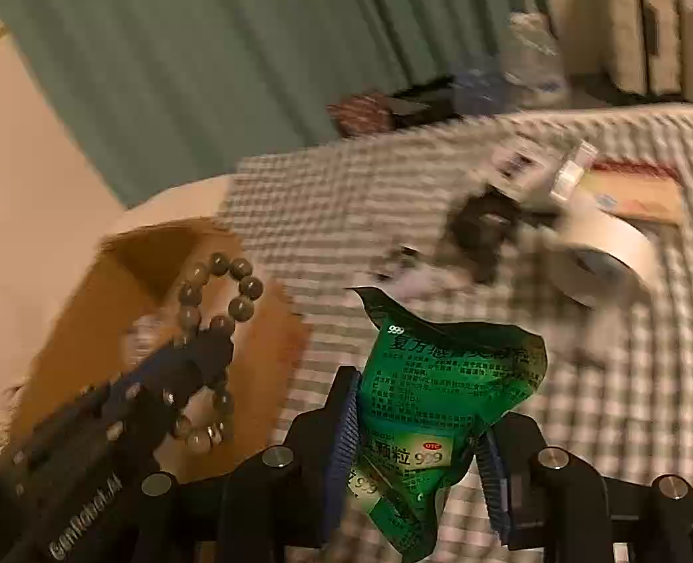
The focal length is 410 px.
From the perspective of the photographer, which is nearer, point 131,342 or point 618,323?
point 618,323

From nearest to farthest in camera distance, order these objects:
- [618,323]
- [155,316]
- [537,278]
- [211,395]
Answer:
[211,395]
[618,323]
[537,278]
[155,316]

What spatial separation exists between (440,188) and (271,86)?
110.0cm

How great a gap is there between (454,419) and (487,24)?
210.4cm

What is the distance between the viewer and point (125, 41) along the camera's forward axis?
0.822 metres

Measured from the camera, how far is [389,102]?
1.826 metres

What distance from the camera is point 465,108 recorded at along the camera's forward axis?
4.853 feet

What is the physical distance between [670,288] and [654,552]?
276mm

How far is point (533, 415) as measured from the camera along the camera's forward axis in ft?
0.801

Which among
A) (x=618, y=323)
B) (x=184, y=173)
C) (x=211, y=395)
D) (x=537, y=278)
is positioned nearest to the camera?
(x=211, y=395)

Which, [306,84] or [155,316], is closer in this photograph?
[155,316]

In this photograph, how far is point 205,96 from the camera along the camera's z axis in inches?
42.41

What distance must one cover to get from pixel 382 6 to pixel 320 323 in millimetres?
1946

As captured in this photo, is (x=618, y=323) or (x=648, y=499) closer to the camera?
(x=648, y=499)

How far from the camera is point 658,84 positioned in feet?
3.659

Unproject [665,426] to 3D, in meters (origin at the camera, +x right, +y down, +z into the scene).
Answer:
(0.200, 0.097, 0.192)

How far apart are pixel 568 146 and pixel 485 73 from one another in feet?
4.382

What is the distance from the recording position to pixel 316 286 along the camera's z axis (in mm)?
426

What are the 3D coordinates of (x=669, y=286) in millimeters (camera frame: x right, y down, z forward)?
(242, 5, 240)

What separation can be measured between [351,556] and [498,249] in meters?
0.259

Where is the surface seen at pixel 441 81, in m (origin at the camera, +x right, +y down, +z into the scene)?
(0.479, -1.079, 1.981)

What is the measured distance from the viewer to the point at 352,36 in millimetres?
1751

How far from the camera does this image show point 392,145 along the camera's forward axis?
0.481m
